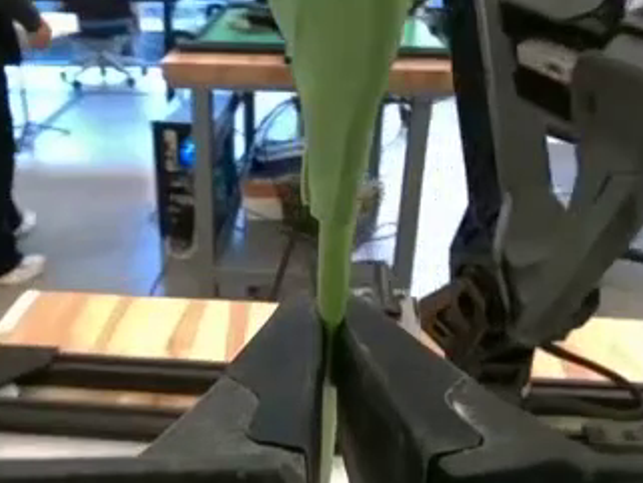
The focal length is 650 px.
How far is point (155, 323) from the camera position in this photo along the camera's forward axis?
57.1 centimetres

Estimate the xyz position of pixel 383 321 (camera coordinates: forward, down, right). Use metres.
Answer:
(0.096, 0.012, 0.009)

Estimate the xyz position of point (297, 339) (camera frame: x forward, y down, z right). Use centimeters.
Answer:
(8.7, 1.3, -0.3)

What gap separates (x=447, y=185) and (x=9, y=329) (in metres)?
2.617

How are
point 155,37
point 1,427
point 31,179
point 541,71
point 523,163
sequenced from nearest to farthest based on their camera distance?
point 541,71 < point 523,163 < point 1,427 < point 31,179 < point 155,37

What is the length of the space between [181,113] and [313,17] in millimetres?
2409

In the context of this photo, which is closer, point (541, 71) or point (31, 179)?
point (541, 71)

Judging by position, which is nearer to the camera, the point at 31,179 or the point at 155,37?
the point at 31,179

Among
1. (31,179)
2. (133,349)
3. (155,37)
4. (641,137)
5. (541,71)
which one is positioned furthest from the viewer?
(155,37)

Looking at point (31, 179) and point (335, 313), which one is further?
point (31, 179)

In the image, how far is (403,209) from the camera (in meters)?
1.794

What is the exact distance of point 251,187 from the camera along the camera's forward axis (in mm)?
2271

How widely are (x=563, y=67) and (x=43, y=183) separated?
312.7 centimetres

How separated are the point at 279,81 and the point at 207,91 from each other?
192mm

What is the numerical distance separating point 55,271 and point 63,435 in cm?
199.9

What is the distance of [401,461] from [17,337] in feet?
1.768

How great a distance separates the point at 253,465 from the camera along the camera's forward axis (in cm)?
3.6

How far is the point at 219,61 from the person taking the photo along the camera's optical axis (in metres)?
1.636

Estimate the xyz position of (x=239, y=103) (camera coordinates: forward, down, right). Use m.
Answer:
(2.655, -0.574, -0.346)

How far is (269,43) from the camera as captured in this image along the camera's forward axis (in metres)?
1.742

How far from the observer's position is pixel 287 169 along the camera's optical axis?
2385 millimetres

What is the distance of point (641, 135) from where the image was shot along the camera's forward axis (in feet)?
0.582

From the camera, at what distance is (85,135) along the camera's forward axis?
3618mm
